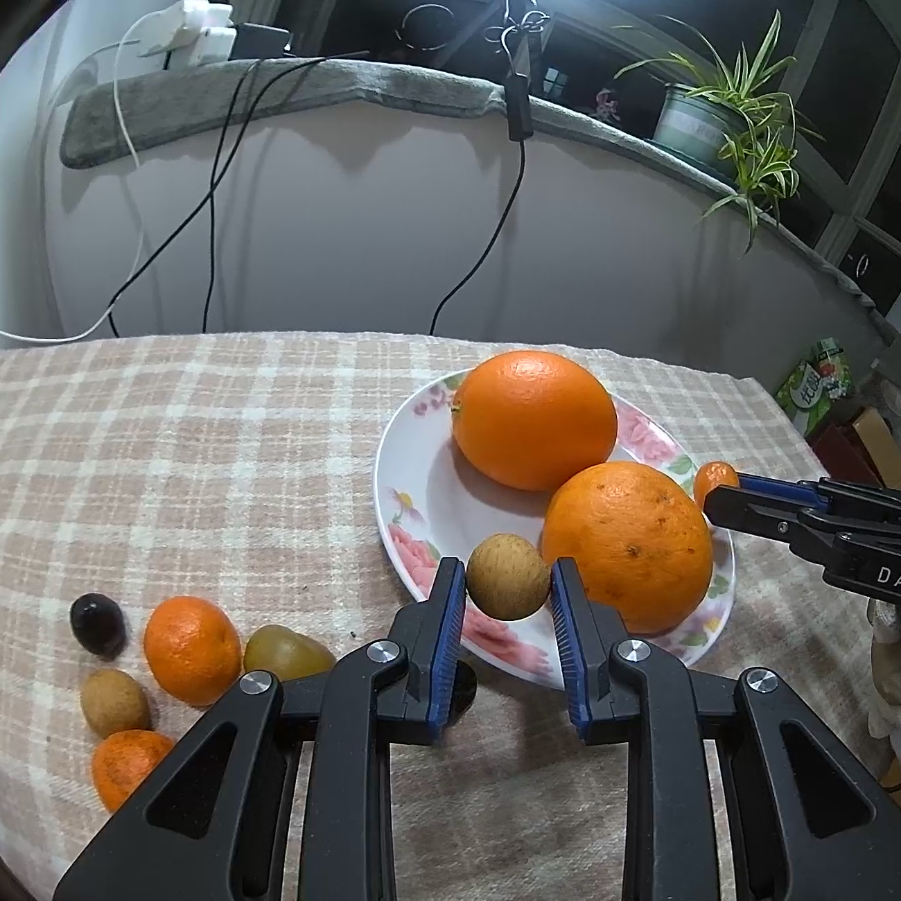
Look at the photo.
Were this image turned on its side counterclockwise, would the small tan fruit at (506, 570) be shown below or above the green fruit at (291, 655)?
above
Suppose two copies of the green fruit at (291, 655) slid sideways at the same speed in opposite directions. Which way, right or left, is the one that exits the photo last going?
right
